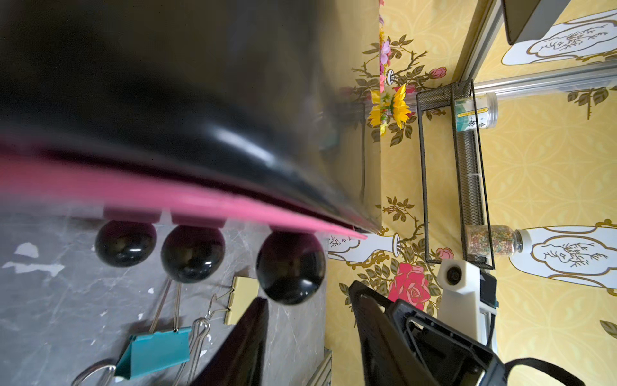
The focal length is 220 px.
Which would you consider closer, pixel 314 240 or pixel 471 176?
pixel 314 240

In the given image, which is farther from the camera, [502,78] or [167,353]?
[502,78]

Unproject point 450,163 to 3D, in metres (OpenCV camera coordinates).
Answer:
(0.419, -0.066, 0.641)

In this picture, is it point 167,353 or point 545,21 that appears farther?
point 545,21

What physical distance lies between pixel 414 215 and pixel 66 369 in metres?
0.70

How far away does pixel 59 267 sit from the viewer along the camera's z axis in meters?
0.13

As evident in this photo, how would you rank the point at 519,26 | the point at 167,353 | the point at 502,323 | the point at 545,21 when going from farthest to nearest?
the point at 502,323, the point at 519,26, the point at 545,21, the point at 167,353

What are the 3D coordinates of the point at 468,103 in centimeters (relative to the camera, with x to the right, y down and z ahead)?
(40.5, -20.0, 55.0)

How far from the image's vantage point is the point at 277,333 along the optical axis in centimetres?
37.1

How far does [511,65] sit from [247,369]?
2.720 ft

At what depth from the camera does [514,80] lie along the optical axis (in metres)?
0.61

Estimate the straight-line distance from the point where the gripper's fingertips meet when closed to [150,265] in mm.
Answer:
160

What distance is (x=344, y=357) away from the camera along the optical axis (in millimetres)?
642

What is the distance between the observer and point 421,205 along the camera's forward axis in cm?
65.0

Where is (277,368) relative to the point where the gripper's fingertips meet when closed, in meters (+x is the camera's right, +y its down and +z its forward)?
(-0.056, 0.239, 0.273)

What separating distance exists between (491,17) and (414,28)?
13.9 centimetres

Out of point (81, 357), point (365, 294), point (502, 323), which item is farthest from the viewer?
point (502, 323)

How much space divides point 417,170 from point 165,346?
69.3cm

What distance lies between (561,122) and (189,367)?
93.1 centimetres

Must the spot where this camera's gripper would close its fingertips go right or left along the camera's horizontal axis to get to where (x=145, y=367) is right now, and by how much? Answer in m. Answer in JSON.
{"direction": "left", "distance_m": 0.123}

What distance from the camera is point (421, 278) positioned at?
610mm

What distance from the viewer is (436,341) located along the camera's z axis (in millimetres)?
185

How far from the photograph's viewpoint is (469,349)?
16.6 centimetres

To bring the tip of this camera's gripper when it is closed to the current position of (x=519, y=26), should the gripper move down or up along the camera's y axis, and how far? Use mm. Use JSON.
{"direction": "up", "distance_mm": 269}

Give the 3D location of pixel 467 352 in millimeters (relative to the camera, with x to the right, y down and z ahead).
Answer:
(122, 120, 167)

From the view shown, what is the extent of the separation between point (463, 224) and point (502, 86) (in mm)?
415

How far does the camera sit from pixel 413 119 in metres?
0.71
